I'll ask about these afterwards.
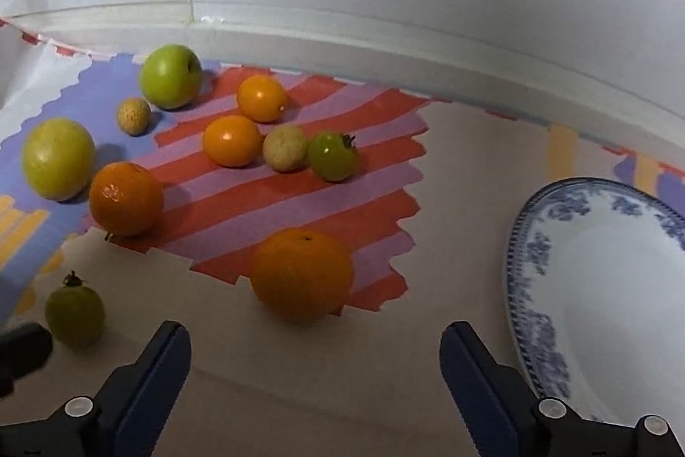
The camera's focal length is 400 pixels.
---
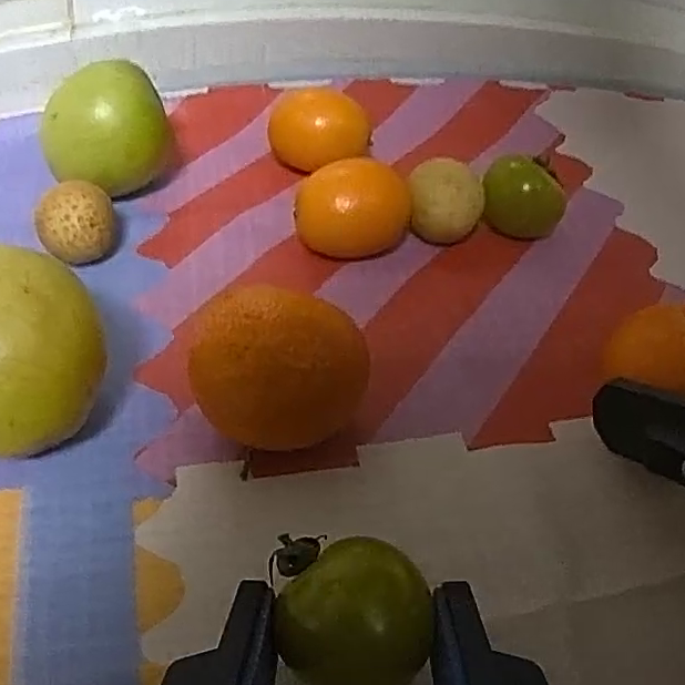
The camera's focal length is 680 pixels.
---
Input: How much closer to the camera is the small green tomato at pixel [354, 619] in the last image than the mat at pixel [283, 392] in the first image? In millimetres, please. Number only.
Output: 43
